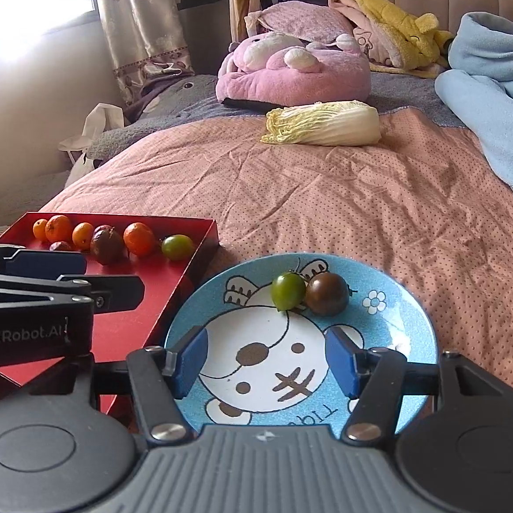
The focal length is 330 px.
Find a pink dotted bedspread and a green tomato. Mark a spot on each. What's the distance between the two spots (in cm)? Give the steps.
Pink dotted bedspread: pixel (356, 192), depth ≈ 40.6 cm
Green tomato: pixel (288, 291), depth ≈ 28.2 cm
Difference across the image ≈ 14.7 cm
Depth difference = 40.6 - 28.2 = 12.4 cm
Distance = √(difference across the image² + depth difference²) = √(14.7² + 12.4²) = 19.2 cm
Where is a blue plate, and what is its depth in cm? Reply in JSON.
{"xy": [413, 315], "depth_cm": 24.2}
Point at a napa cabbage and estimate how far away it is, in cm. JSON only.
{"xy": [323, 123], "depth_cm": 50.6}
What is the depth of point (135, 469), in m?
0.044
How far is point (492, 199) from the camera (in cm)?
38.4
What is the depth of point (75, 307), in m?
0.102
